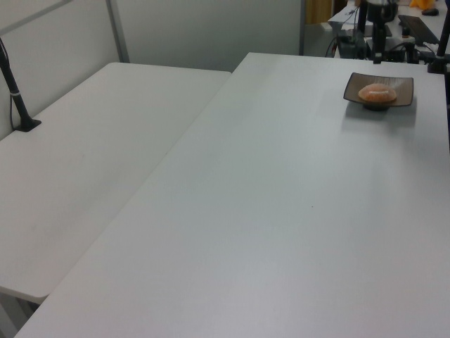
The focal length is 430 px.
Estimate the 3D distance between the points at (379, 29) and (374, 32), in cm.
2.5
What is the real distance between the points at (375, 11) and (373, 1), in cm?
3.1
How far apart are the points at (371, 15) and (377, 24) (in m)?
0.031
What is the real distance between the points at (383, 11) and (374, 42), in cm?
8.6
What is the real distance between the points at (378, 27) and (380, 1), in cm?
7.2
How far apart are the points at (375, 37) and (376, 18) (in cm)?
5.4
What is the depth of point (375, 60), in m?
1.249
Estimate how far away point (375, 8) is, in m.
1.190
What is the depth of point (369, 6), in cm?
120.8
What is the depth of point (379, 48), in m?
1.214
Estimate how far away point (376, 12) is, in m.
1.195
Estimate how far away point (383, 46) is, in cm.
120.5
